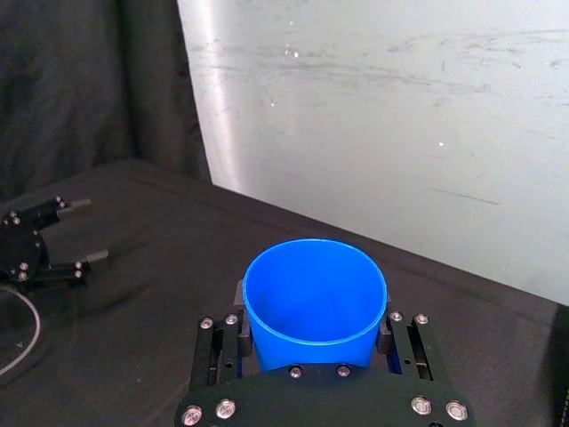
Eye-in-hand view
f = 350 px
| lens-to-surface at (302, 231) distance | 49.4 cm |
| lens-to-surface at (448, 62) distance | 54.1 cm |
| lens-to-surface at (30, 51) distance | 61.7 cm |
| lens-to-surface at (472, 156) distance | 58.1 cm |
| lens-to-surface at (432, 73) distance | 56.4 cm |
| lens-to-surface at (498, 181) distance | 57.3 cm |
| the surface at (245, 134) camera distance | 93.4 cm |
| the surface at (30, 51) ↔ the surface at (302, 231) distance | 58.6 cm |
